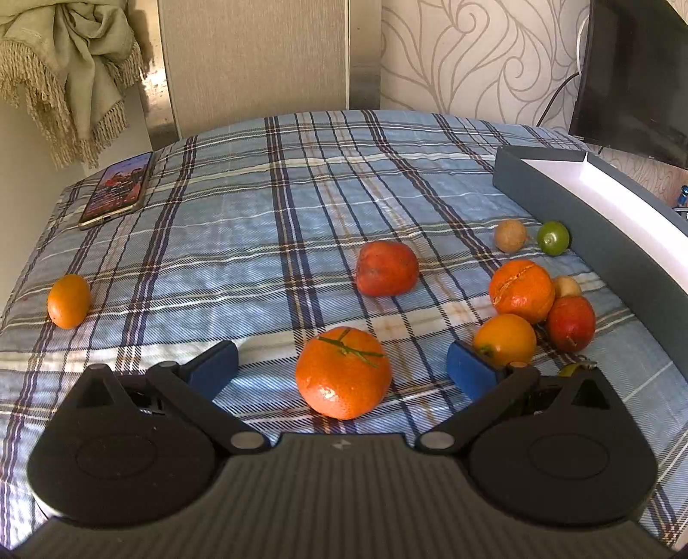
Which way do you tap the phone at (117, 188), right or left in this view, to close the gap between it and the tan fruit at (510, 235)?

right

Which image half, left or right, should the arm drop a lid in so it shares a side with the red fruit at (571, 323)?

right

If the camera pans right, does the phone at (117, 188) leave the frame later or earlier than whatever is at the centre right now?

earlier

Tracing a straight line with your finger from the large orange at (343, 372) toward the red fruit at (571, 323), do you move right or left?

right

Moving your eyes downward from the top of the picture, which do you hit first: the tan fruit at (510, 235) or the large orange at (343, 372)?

the tan fruit

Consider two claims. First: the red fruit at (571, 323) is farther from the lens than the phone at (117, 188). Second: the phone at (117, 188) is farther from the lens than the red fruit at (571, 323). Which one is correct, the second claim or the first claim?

the second claim

